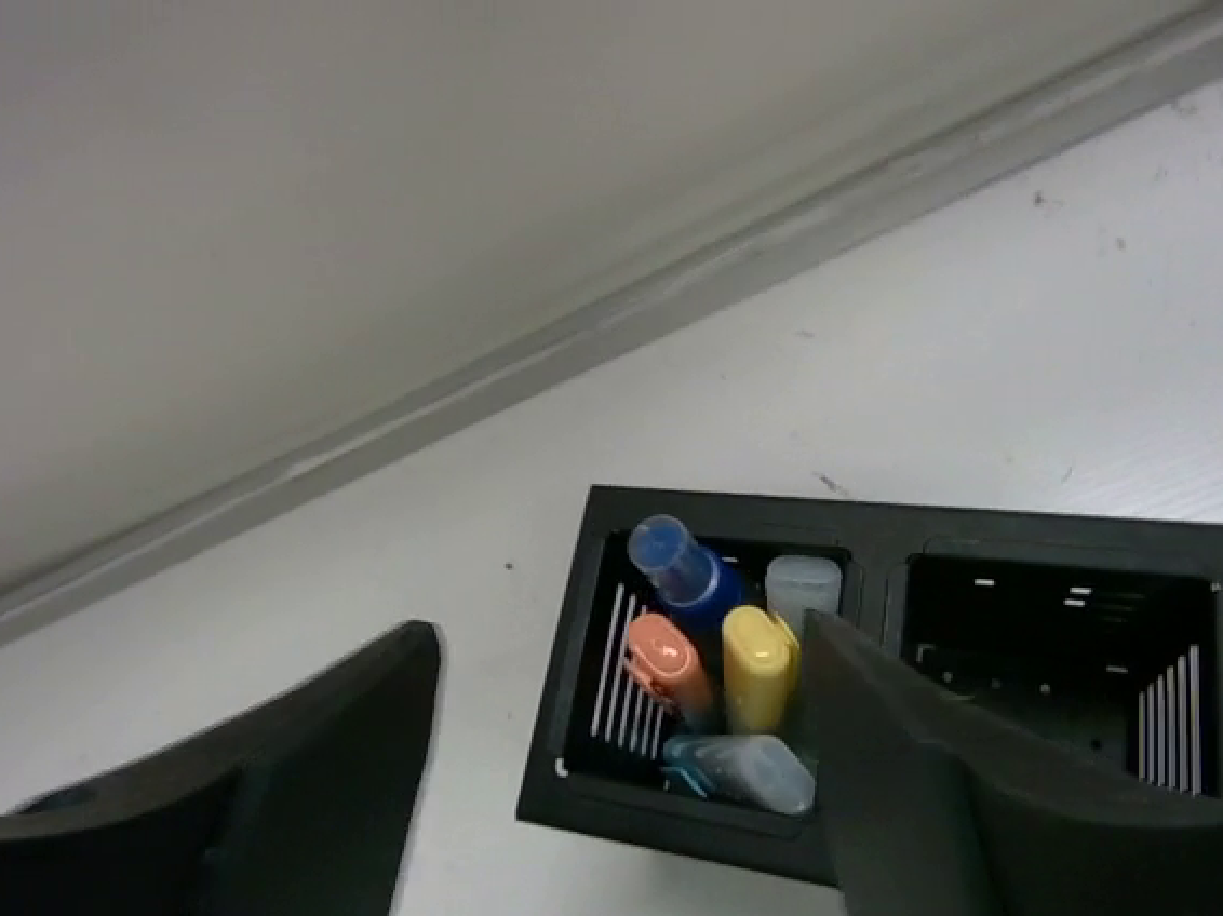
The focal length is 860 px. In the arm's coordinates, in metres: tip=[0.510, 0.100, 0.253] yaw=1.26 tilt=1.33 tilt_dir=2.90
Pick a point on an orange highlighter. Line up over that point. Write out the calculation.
Orange highlighter: at (662, 664)
Where the gripper would land: (741, 742)
Error right in the image ≈ -0.019 m
Error up in the image ≈ 0.021 m
Image right, in the arm's axes = (cos(yaw), sin(yaw)) = (cos(1.26), sin(1.26)) = (0.306, 0.952)
Image up, in the arm's axes = (-sin(yaw), cos(yaw)) = (-0.952, 0.306)
Move = error right × image right + error up × image up = -0.019 × (0.306, 0.952) + 0.021 × (-0.952, 0.306) = (-0.026, -0.012) m
Goal = tip + move = (0.510, 0.100) + (-0.026, -0.012) = (0.484, 0.088) m
Distance to move = √((-0.026)² + (-0.012)²) = 0.029 m
Lined up to begin with (within 0.02 m)? 0.029 ≥ 0.02, so no
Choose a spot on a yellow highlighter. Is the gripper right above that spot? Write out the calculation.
Yellow highlighter: at (759, 642)
Where the gripper would land: (741, 742)
Error right in the image ≈ 0.009 m
Error up in the image ≈ 0.025 m
Image right, in the arm's axes = (cos(yaw), sin(yaw)) = (cos(1.26), sin(1.26)) = (0.306, 0.952)
Image up, in the arm's axes = (-sin(yaw), cos(yaw)) = (-0.952, 0.306)
Move = error right × image right + error up × image up = 0.009 × (0.306, 0.952) + 0.025 × (-0.952, 0.306) = (-0.021, 0.016) m
Goal = tip + move = (0.510, 0.100) + (-0.021, 0.016) = (0.489, 0.116) m
Distance to move = √((-0.021)² + 0.016²) = 0.026 m
Lined up (within 0.02 m)? 0.026 ≥ 0.02, so no
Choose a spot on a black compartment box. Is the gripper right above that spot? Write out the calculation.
Black compartment box: at (1100, 631)
Where the gripper would land: (741, 742)
Error right in the image ≈ 0.107 m
Error up in the image ≈ 0.036 m
Image right, in the arm's axes = (cos(yaw), sin(yaw)) = (cos(1.26), sin(1.26)) = (0.306, 0.952)
Image up, in the arm's axes = (-sin(yaw), cos(yaw)) = (-0.952, 0.306)
Move = error right × image right + error up × image up = 0.107 × (0.306, 0.952) + 0.036 × (-0.952, 0.306) = (-0.002, 0.113) m
Goal = tip + move = (0.510, 0.100) + (-0.002, 0.113) = (0.508, 0.213) m
Distance to move = √((-0.002)² + 0.113²) = 0.113 m
Lined up (within 0.02 m)? 0.113 ≥ 0.02, so no
